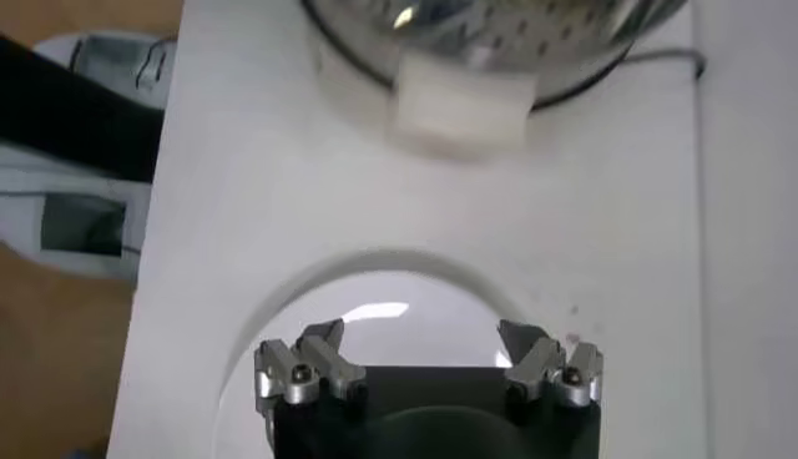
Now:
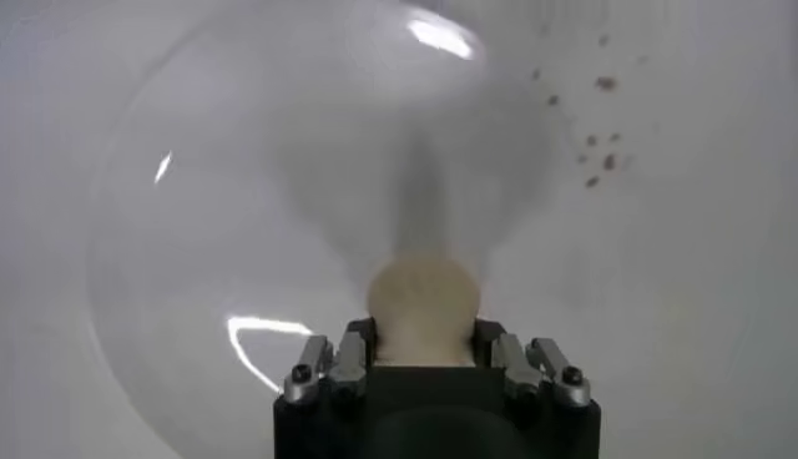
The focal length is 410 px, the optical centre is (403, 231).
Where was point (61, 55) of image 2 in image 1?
[227, 265]
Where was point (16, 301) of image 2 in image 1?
[155, 429]
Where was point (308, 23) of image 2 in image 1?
[391, 272]
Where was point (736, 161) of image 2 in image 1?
[665, 398]
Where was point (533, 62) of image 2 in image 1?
[532, 311]
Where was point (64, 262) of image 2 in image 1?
[194, 405]
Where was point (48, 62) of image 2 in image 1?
[217, 269]
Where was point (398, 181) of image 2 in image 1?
hidden
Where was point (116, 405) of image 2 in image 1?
out of view
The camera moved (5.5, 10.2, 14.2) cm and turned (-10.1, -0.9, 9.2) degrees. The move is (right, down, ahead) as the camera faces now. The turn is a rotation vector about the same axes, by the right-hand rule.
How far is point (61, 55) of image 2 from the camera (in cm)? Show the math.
In image 1: (227, 265)
Lens distortion: small
Corrected for the turn = (227, 265) rotated by (10.1, 0.9, -9.2) degrees = (237, 220)
Shift in x = 237 - 61 = 176 px
Pixels from centre = 237 - 403 = -166 px
Depth = (focal length · move right - pixels from centre · move ahead) / shift = (410 · 5.5 - (-166) · 14.2) / 176 = (2255 - (-2357.2)) / 176 = 4612.2 / 176 = 26.2 cm
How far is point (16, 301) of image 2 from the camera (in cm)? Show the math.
In image 1: (155, 429)
Lens distortion: small
Corrected for the turn = (155, 429) rotated by (10.1, 0.9, -9.2) degrees = (207, 378)
Shift in x = 207 - 16 = 191 px
Pixels from centre = 207 - 403 = -196 px
Depth = (focal length · move right - pixels from centre · move ahead) / shift = (410 · 5.5 - (-196) · 14.2) / 191 = (2255 - (-2783.2)) / 191 = 5038.2 / 191 = 26.4 cm
